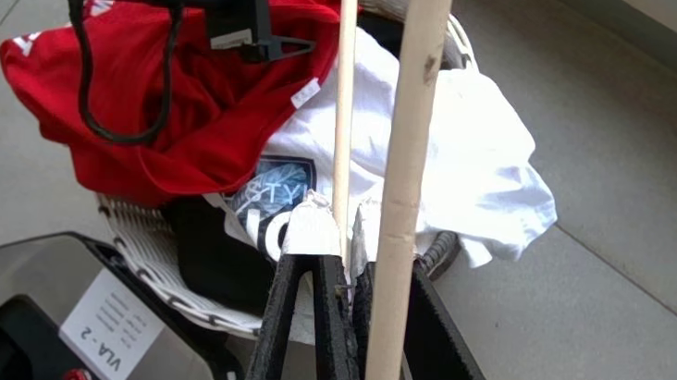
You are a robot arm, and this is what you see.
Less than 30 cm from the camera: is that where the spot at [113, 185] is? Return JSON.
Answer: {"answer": false}
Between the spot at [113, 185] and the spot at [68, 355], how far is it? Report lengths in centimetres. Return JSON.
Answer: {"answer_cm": 24.3}
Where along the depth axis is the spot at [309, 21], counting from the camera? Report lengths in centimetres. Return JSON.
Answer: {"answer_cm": 48.2}
